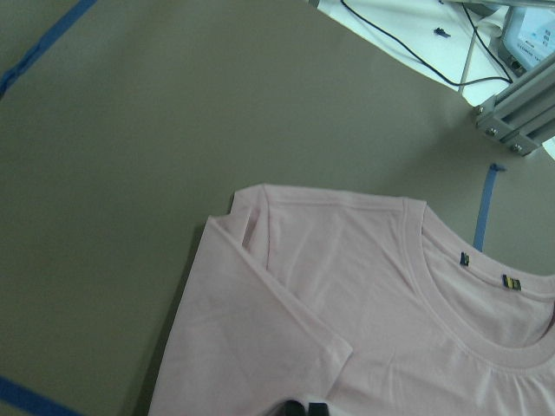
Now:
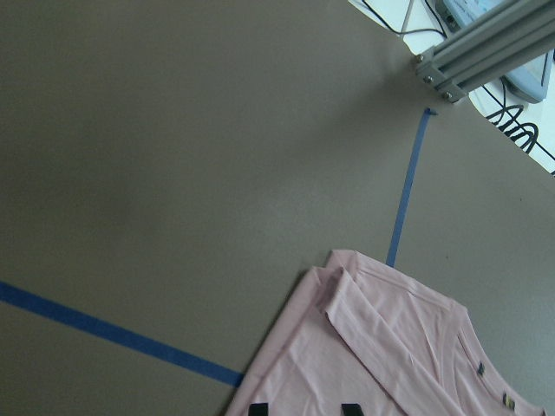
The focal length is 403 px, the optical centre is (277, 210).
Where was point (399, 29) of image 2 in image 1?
[458, 80]
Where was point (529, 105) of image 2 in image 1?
out of view
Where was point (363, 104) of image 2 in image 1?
[415, 166]
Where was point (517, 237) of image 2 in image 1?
out of view
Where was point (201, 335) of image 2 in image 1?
out of view
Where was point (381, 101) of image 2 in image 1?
[436, 161]
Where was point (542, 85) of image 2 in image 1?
out of view
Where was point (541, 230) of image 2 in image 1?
out of view
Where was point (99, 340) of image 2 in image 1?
out of view
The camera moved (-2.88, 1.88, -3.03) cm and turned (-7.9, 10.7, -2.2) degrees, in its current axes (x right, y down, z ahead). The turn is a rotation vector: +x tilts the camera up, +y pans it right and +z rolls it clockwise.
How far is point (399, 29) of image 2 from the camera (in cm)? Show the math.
In image 1: (458, 80)
Lens distortion: small
With the camera's turn undone = (458, 80) rotated by (7.9, -10.7, 2.2) degrees = (386, 32)
Shift in x = 386 - 399 = -13 px
Pixels from centre = 386 - 277 = 109 px
Depth = (focal length · move right - pixels from centre · move ahead) / shift = (403 · (-2.88) - 109 · (-3.03)) / (-13) = (-1160.64 - (-330.27)) / (-13) = -830.37 / (-13) = 63.9 cm
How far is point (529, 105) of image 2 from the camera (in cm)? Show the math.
In image 1: out of view, so can't triangulate
Estimated depth ≈ 78.5 cm
